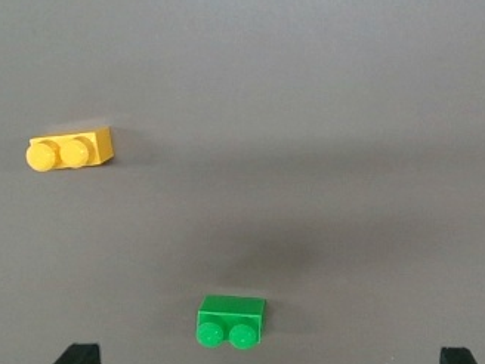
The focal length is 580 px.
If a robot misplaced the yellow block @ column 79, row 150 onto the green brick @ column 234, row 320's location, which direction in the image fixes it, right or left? left
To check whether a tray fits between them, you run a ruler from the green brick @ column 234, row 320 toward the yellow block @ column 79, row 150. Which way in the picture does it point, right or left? left
